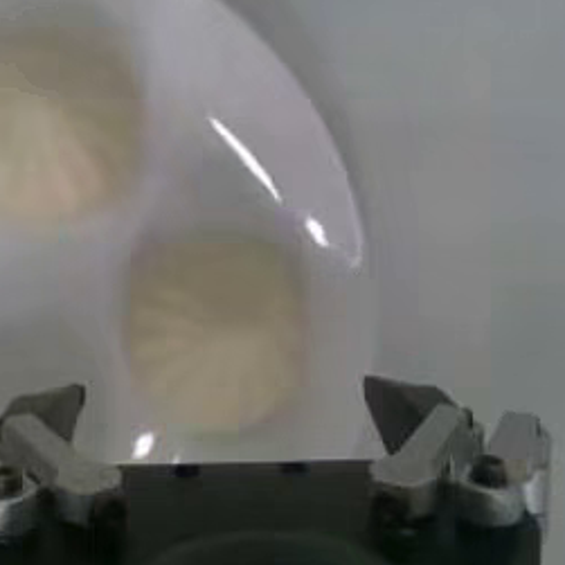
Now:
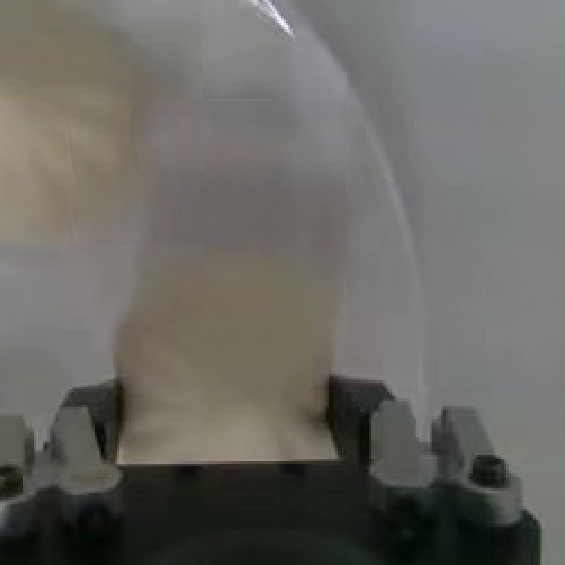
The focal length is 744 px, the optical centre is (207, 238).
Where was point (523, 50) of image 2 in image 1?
[439, 70]
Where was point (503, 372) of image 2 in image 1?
[437, 330]
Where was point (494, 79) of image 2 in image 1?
[418, 93]
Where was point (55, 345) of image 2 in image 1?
[76, 311]
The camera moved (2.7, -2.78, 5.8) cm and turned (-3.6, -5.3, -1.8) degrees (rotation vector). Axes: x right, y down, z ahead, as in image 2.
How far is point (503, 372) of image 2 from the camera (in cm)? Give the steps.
Match in image 1: (437, 330)
Lens distortion: small
Without the rotation = (437, 330) rotated by (3.6, 5.3, 1.8) degrees = (511, 294)
Shift in y = 294 - 372 = -78 px
Pixels from centre = 294 - 238 = 56 px
Depth = (focal length * move down - pixels from centre * move ahead) / shift = (744 * (-2.78) - 56 * 5.8) / (-78) = (-2068.32 - 324.8) / (-78) = -2393.12 / (-78) = 30.7 cm
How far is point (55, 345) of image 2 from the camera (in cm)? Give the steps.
Match in image 1: (76, 311)
Lens distortion: small
Without the rotation = (76, 311) rotated by (3.6, 5.3, 1.8) degrees = (145, 260)
Shift in x = 145 - 55 = 90 px
Pixels from centre = 145 - 207 = -62 px
Depth = (focal length * move right - pixels from centre * move ahead) / shift = (744 * 2.7 - (-62) * 5.8) / 90 = (2008.8 - (-359.6)) / 90 = 2368.4 / 90 = 26.3 cm
